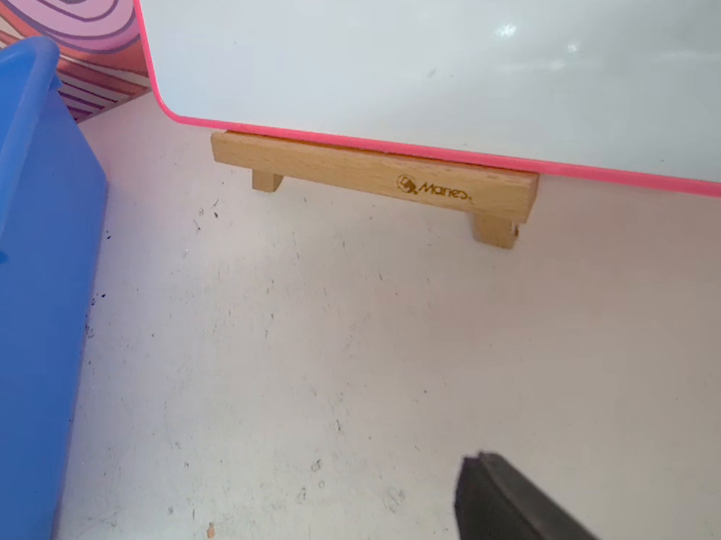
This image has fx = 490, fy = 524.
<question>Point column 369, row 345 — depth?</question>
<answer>That's 29.4 cm.</answer>
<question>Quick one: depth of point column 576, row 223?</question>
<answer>30.8 cm or so.</answer>
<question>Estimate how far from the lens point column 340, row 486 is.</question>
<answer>It's about 26.2 cm away.</answer>
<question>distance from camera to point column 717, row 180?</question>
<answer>Approximately 23.9 cm.</answer>
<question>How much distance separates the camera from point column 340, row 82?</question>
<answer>I'd estimate 27.6 cm.</answer>
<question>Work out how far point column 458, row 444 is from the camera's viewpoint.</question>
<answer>It's roughly 26.4 cm from the lens.</answer>
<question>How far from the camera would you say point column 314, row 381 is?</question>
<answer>Roughly 28.9 cm.</answer>
